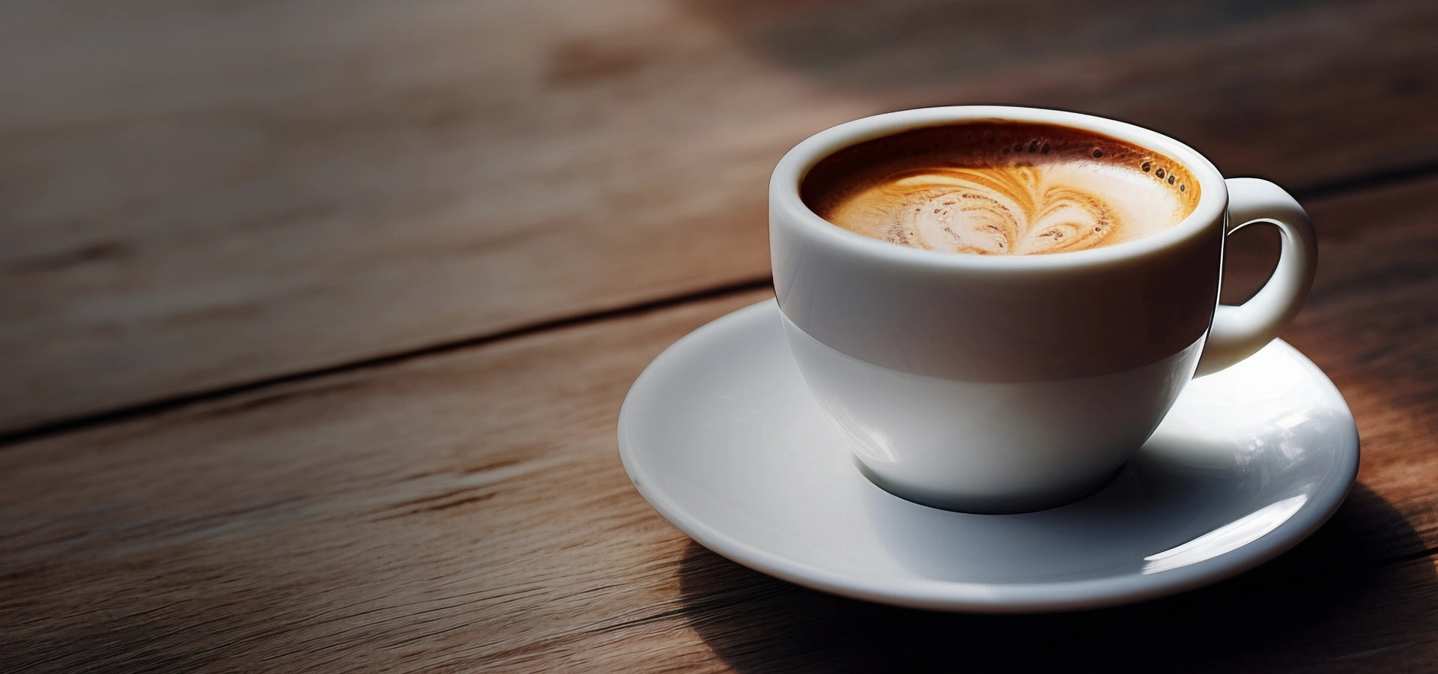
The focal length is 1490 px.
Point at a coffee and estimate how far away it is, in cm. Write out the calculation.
Location: (1001, 190)
Edges: (800, 187), (1197, 193)
Apparent span = sqrt((1197 - 800)^2 + (193 - 187)^2) = 397 px
True span ≈ 8.7 cm
Depth = focal length * true span / apparent span = 1490 * 8.7 / 397 = 32.7 cm
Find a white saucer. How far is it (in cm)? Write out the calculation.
Location: (912, 553)
Edges: (625, 467), (1338, 502)
Apparent span = sqrt((1338 - 625)^2 + (502 - 467)^2) = 714 px
True span ≈ 14.3 cm
Depth = focal length * true span / apparent span = 1490 * 14.3 / 714 = 29.8 cm
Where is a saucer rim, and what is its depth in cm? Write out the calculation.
Location: (975, 592)
Edges: (630, 478), (1309, 535)
Apparent span = sqrt((1309 - 630)^2 + (535 - 478)^2) = 681 px
True span ≈ 11.8 cm
Depth = focal length * true span / apparent span = 1490 * 11.8 / 681 = 25.8 cm
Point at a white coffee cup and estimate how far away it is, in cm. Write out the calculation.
Location: (1015, 331)
Edges: (791, 348), (1305, 296)
Apparent span = sqrt((1305 - 791)^2 + (348 - 296)^2) = 517 px
True span ≈ 9.9 cm
Depth = focal length * true span / apparent span = 1490 * 9.9 / 517 = 28.5 cm
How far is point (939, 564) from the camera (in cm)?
28.0
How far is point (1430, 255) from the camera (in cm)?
41.5
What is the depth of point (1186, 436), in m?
0.320
